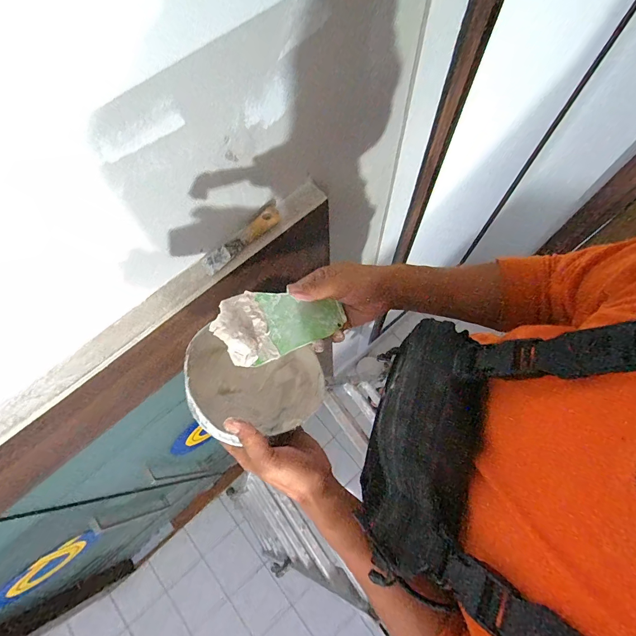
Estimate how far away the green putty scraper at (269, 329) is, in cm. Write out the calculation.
Opposite edges: (226, 350), (341, 304)
Physical size ≈ 14.0 cm
Size in the image = √((341 - 226)² + (350 - 304)²) = 124 px
Focal length ≈ 360 px
Depth = focal length · physical size / size in the image = 360 · 14.0 / 124 = 40.6 cm
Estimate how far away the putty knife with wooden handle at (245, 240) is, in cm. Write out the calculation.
Opposite edges: (207, 269), (278, 209)
Physical size ≈ 15.8 cm
Size in the image = √((278 - 207)² + (269 - 209)²) = 93 px
Depth = focal length · physical size / size in the image = 360 · 15.8 / 93 = 61.2 cm
